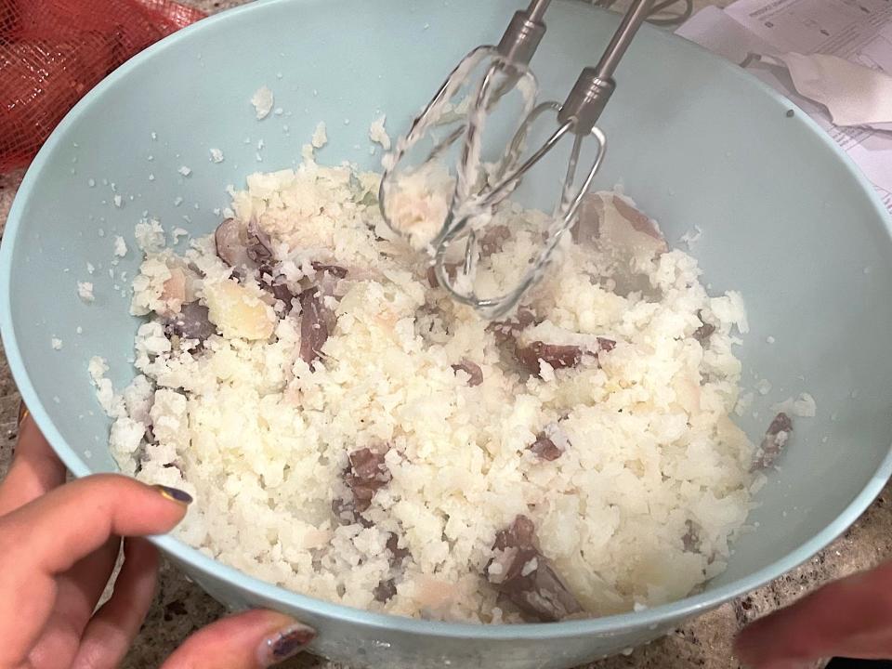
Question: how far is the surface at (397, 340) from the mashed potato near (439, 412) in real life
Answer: 1.3 inches.

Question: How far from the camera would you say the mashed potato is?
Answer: 14.1 inches.

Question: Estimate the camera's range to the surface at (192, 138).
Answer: 15.1 inches.

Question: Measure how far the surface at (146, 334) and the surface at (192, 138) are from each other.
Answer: 2.7 inches.

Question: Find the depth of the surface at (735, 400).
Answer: 14.9 inches.

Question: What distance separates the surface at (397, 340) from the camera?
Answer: 14.8 inches.

